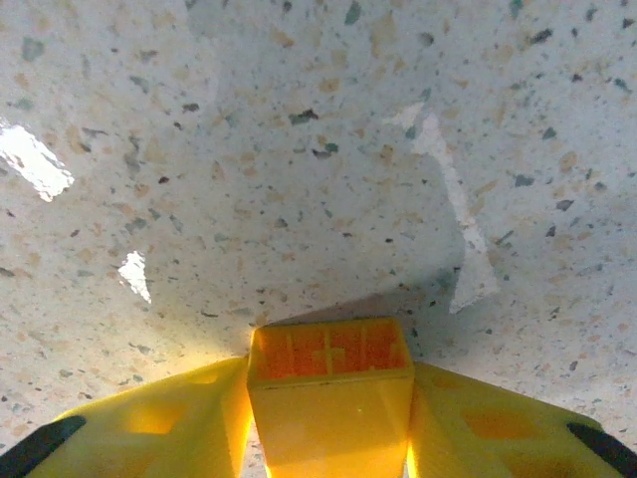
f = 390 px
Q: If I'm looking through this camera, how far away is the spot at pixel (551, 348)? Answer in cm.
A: 9.4 cm.
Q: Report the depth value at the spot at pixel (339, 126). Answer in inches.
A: 2.5 in.
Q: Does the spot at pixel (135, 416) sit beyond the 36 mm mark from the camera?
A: Yes.
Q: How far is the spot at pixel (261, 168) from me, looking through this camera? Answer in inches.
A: 2.6 in.
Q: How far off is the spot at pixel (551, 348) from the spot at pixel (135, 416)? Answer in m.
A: 0.093 m.
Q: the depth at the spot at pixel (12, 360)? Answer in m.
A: 0.086 m.
